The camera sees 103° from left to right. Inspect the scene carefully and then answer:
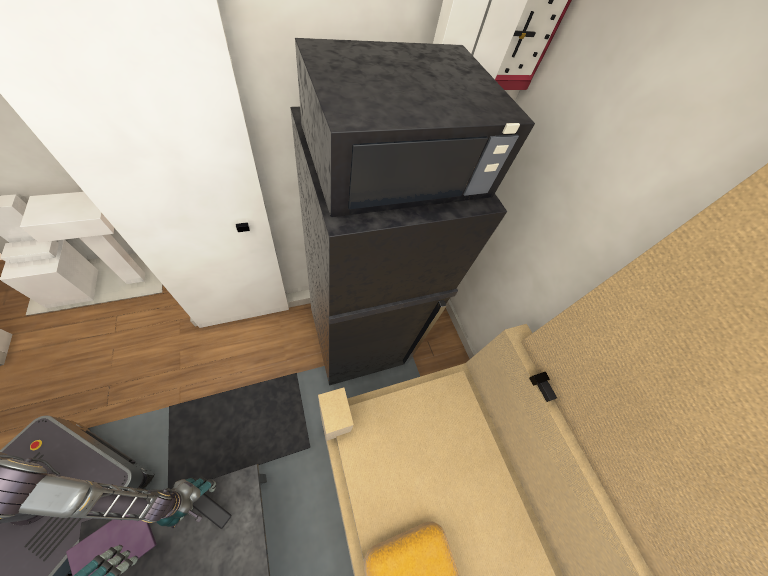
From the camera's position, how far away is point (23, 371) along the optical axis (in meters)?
1.974

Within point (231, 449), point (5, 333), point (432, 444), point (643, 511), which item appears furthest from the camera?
point (5, 333)

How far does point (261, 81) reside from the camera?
1.170 metres

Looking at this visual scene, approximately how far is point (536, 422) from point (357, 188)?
53.74 inches

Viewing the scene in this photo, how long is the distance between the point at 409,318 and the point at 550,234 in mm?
824

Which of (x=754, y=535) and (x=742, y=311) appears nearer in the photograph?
(x=742, y=311)

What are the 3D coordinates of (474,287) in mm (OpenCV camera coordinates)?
(668, -4, 2271)

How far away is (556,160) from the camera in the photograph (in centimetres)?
143.4

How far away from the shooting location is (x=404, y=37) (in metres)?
1.196

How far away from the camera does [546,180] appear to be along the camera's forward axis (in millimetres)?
1506

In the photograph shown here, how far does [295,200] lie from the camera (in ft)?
5.569

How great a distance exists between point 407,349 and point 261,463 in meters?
1.133

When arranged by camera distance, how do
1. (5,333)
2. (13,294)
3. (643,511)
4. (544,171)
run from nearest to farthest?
(643,511)
(544,171)
(5,333)
(13,294)

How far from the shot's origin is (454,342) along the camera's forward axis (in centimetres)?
254.5

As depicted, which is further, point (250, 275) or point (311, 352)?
point (311, 352)

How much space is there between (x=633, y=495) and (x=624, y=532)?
0.176 m

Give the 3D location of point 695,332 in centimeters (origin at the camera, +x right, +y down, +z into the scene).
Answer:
(86.1, 12.3, 85.0)

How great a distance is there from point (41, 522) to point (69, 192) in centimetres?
182.9

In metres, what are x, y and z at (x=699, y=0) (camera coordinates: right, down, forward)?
(0.919, -0.838, 0.896)

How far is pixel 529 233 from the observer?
1673mm

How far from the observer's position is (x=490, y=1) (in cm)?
101.3

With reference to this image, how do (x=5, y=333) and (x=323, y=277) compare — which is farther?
(x=5, y=333)

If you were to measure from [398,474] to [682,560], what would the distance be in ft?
3.489
